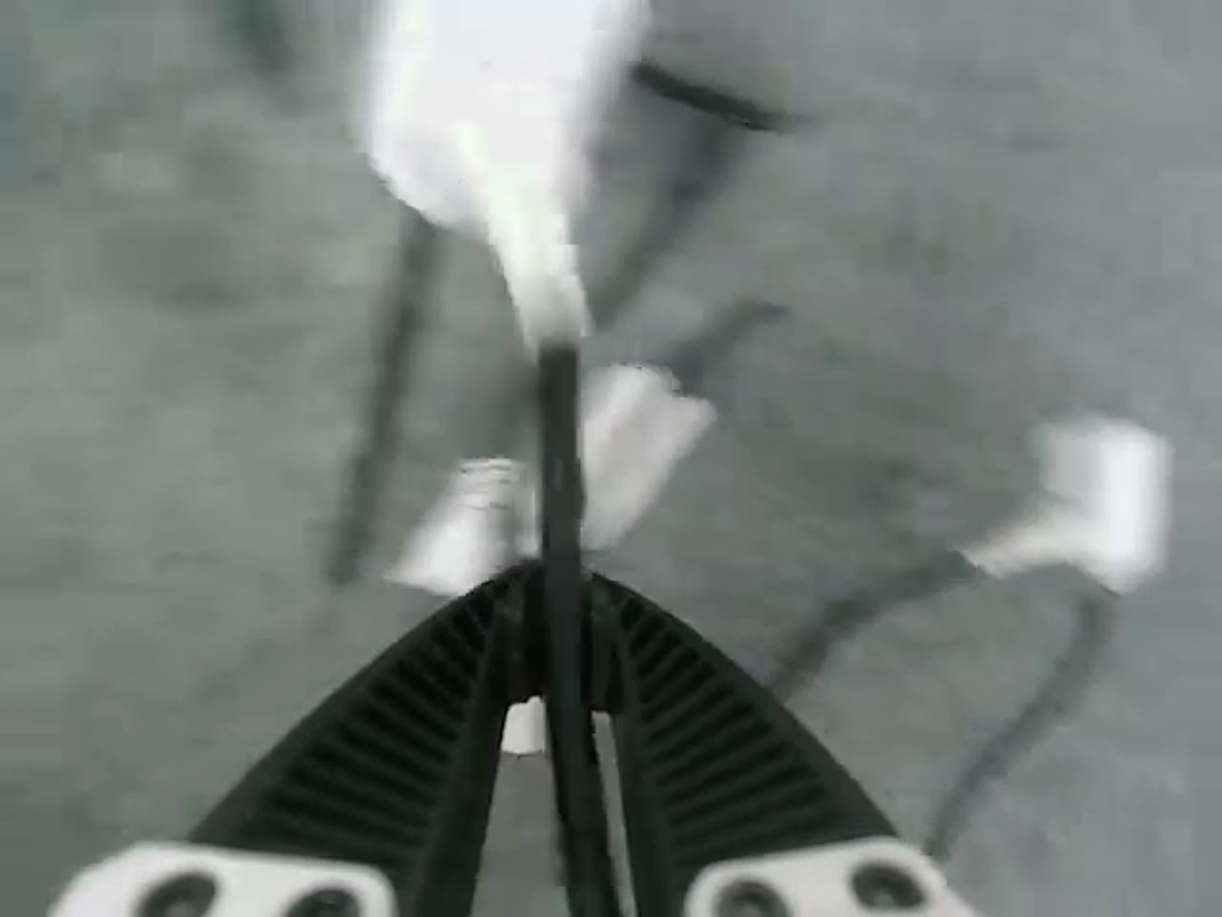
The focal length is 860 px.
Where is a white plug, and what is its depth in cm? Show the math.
Position in the image: (1096, 520)
Edge pixels: (1063, 562), (1082, 420)
Apparent size = √((1082 - 1063)² + (562 - 420)²) = 143 px
Real size ≈ 5.0 cm
Distance from the camera = focal length · real size / apparent size = 860 · 5.0 / 143 = 30.1 cm
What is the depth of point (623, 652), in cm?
11.2
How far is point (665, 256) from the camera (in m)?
0.25
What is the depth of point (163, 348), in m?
0.22
